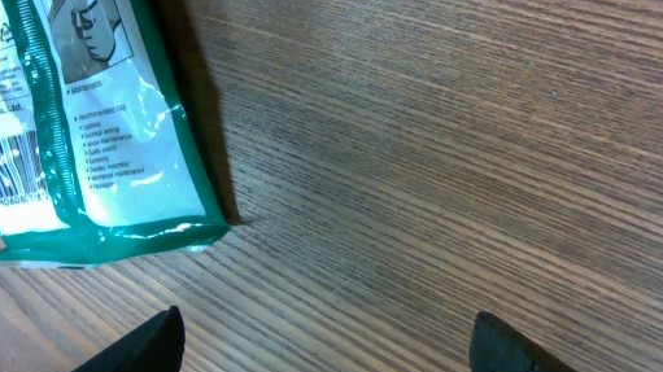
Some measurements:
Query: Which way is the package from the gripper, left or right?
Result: left
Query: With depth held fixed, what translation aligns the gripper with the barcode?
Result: left by 14.2 cm and up by 0.4 cm
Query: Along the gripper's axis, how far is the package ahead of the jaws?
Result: 8.3 cm
